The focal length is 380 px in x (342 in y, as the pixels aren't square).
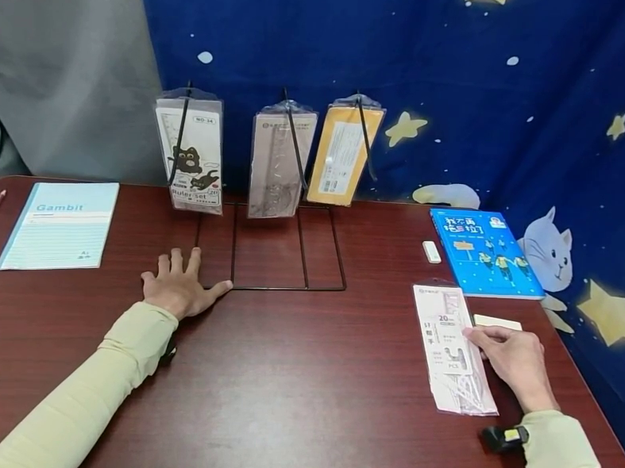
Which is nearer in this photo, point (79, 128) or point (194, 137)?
point (194, 137)

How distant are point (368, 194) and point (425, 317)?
0.305m

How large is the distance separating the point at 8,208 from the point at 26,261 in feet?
0.479

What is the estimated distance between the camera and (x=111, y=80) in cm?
50.9

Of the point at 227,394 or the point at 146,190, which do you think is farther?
the point at 146,190

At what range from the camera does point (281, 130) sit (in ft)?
1.648

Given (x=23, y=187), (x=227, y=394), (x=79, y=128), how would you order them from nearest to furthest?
(x=227, y=394) → (x=79, y=128) → (x=23, y=187)

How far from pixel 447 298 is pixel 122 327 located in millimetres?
498

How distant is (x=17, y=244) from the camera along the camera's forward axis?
56.8 centimetres

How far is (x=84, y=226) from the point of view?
0.610 metres

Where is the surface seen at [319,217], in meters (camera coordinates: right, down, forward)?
(0.013, -0.036, 0.735)

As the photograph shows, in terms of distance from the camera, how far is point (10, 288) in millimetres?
526

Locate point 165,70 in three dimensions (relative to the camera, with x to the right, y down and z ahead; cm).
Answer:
(-19.7, -24.5, 48.7)

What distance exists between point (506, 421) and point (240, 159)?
1.888ft

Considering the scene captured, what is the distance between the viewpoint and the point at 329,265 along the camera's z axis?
0.663 meters

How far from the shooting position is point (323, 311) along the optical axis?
600 millimetres

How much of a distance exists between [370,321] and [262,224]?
27.0cm

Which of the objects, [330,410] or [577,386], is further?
[577,386]

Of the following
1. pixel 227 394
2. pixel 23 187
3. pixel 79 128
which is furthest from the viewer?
pixel 23 187

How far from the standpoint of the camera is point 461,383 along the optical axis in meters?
0.549

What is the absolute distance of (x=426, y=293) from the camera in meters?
0.650

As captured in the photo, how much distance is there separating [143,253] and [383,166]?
17.95 inches

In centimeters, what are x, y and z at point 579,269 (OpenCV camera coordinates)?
(40.7, 5.9, 59.9)
